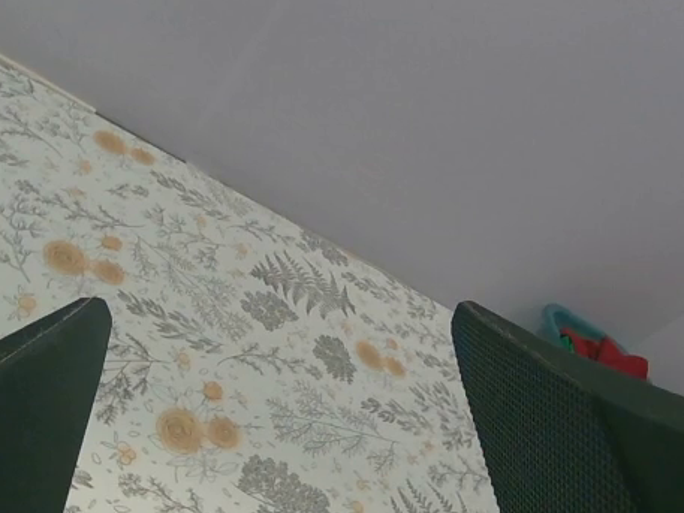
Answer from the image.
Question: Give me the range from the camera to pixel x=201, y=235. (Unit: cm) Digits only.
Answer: 63.8

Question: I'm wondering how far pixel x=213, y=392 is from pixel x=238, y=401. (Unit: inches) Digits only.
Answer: 1.0

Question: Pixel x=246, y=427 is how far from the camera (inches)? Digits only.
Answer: 19.8

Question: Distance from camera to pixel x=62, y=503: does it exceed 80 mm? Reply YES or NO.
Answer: YES

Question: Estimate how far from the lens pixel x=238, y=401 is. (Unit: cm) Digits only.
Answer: 51.4

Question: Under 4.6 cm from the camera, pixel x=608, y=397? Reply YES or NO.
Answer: NO

